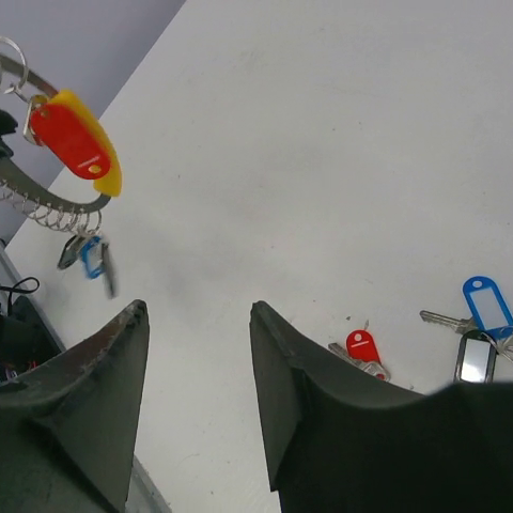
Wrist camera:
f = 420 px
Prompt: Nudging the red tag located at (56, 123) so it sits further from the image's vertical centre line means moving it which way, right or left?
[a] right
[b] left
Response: b

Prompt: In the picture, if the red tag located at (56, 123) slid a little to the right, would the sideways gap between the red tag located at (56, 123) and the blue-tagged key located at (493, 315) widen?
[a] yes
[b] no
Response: b

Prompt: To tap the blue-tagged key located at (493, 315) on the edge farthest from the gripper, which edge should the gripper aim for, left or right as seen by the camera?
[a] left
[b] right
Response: b

